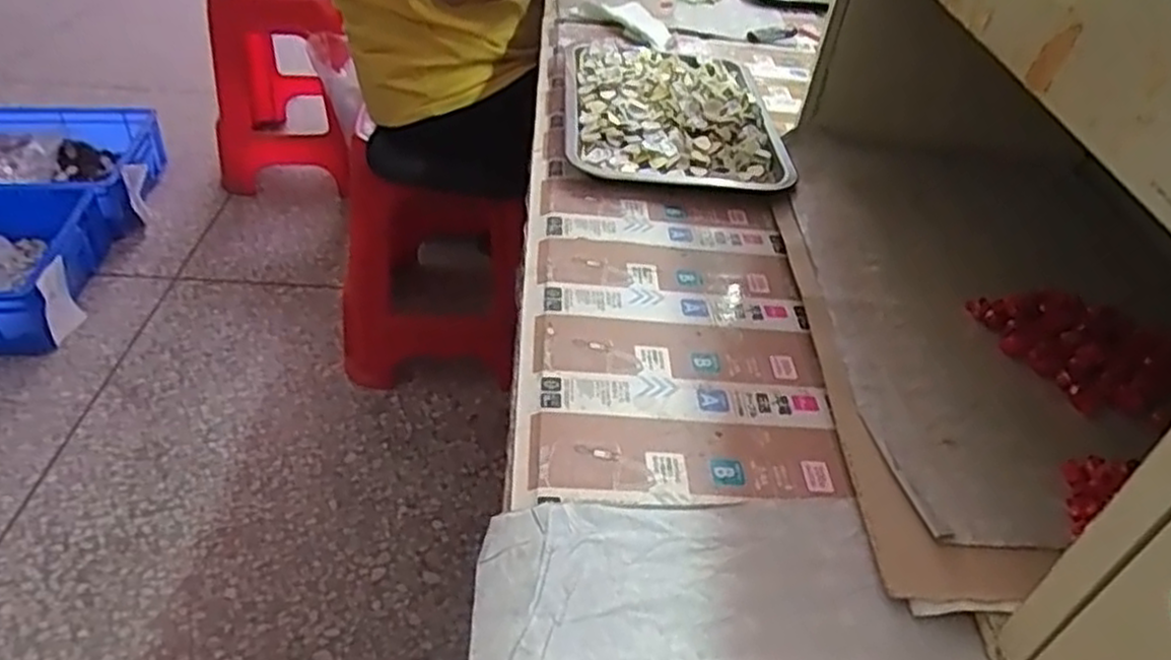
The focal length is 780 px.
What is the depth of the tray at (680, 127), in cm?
80.3
